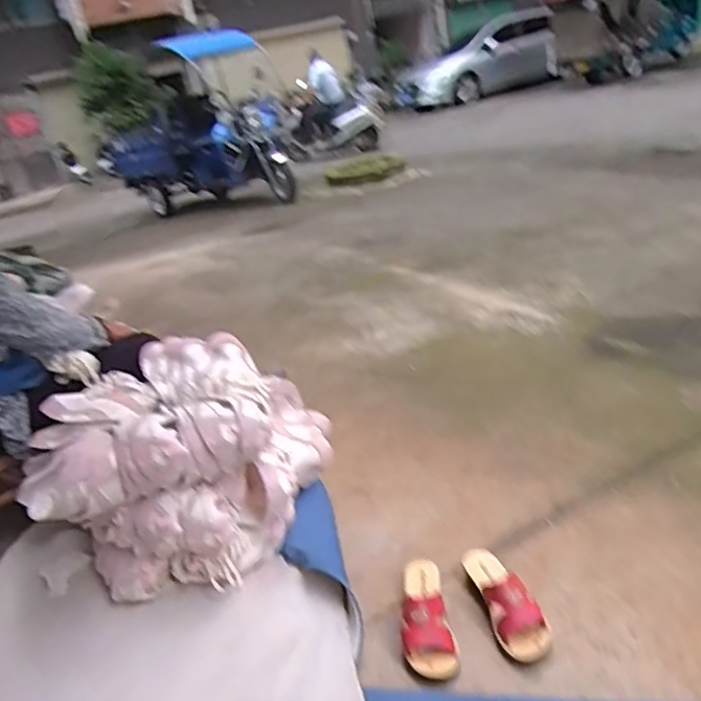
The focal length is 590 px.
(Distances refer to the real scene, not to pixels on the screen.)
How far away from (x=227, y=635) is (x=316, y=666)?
0.188m

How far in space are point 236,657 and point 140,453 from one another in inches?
15.21

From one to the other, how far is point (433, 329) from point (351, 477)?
92.8cm

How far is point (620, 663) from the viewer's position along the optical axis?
0.937 meters

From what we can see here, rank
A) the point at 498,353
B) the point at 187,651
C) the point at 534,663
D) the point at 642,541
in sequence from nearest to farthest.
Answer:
the point at 534,663, the point at 187,651, the point at 642,541, the point at 498,353

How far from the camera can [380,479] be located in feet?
4.763

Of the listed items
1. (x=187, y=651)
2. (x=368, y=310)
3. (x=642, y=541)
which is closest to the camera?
(x=187, y=651)

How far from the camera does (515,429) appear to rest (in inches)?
59.49

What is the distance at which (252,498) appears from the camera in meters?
1.214

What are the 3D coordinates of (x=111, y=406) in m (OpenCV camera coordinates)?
(-0.482, 0.113, 1.197)

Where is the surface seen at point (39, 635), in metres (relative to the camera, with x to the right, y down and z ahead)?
(-0.609, 0.558, 1.161)

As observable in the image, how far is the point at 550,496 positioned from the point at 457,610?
37.8 centimetres

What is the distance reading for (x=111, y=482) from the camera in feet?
3.469

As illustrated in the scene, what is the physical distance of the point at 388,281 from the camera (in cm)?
258.1

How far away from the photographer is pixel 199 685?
98.9 centimetres

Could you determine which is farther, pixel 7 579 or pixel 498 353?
pixel 498 353

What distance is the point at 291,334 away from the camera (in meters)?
2.690

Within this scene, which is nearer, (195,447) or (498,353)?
(195,447)

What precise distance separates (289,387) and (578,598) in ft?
2.313

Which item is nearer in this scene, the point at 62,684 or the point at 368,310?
the point at 62,684

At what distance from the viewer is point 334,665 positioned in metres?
0.969

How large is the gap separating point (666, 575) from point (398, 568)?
1.635 feet

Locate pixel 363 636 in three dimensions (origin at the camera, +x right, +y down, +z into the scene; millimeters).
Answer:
(22, 490, 1016)
